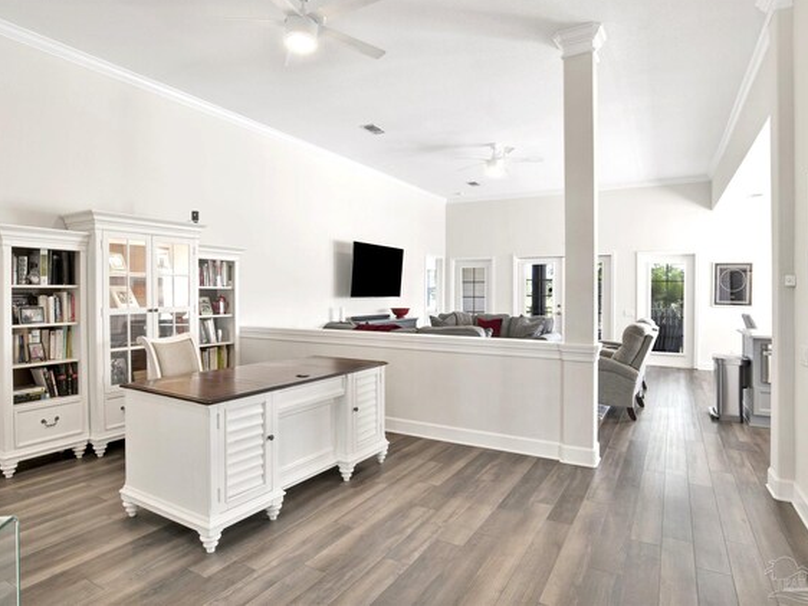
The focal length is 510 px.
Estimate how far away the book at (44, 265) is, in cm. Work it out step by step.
Edge pixels: (44, 248), (43, 285)
Actual size ~ 27.8 cm
Size in the image = sqrt((44 - 43)**2 + (285 - 248)**2) = 37 px
Depth = focal length * actual size / size in the image = 510 * 27.8 / 37 = 383.2 cm
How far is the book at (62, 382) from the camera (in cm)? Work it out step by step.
Edge pixels: (60, 364), (62, 395)
Actual size ~ 24.3 cm
Size in the image = sqrt((62 - 60)**2 + (395 - 364)**2) = 31 px
Depth = focal length * actual size / size in the image = 510 * 24.3 / 31 = 399.8 cm
